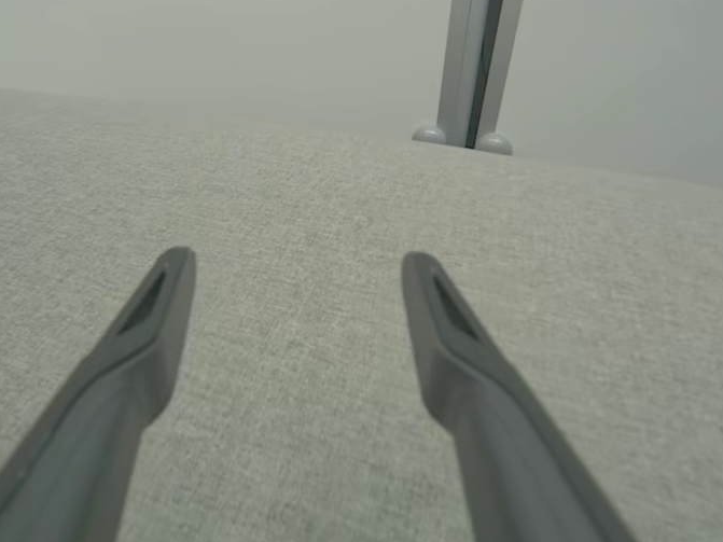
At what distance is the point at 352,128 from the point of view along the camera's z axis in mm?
634

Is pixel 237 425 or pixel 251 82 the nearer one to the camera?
pixel 237 425

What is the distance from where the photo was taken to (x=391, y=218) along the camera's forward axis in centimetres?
24.0

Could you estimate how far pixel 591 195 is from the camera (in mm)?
272

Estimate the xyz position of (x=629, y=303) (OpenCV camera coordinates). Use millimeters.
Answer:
(97, 11, 204)

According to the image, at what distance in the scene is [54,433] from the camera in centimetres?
6.5

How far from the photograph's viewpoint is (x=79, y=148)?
28.9cm

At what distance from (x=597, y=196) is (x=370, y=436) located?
186 millimetres

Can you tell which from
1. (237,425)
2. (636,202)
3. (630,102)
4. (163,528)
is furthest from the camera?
(630,102)

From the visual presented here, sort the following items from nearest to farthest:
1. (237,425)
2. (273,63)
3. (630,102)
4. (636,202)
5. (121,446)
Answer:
(121,446), (237,425), (636,202), (630,102), (273,63)

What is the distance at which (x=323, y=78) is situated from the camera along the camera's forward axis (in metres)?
0.60

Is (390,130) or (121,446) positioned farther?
(390,130)

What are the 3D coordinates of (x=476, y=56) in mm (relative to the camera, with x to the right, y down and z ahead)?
(119, -224, 551)

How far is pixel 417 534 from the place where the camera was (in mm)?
133

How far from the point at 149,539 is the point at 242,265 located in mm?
104

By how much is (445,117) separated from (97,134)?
39.7 cm

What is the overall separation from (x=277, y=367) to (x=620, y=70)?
498 mm

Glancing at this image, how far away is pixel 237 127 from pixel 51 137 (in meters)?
0.12

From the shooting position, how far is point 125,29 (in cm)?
63.9

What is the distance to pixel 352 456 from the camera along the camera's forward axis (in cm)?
14.7

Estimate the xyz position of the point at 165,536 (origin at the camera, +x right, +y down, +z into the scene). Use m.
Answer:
(-0.048, 0.065, 0.128)

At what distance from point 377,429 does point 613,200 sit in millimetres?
183

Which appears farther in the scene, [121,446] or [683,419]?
[683,419]
